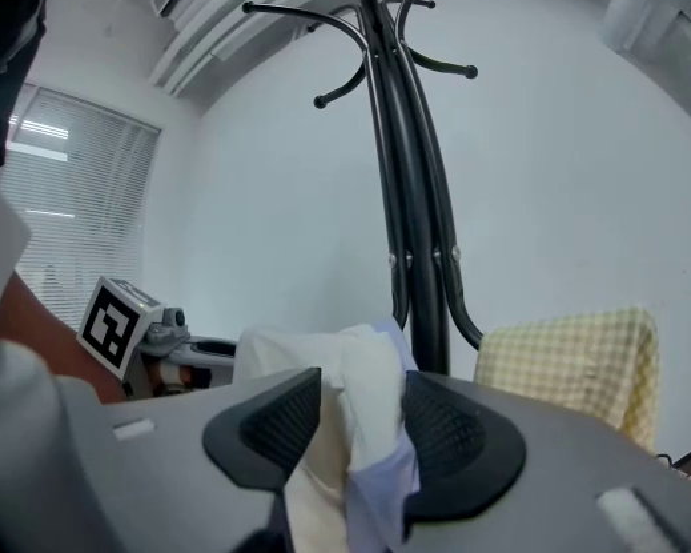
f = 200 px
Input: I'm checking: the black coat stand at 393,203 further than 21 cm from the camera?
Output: No.
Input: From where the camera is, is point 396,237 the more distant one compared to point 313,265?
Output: No.
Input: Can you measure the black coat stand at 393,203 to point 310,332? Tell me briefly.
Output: roughly 64.2 cm
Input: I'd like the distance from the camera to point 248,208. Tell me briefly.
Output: Looks like 87.3 cm.
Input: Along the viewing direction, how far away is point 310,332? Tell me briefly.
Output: Around 71.4 cm.
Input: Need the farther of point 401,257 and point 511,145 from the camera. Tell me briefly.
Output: Point 511,145 is farther.
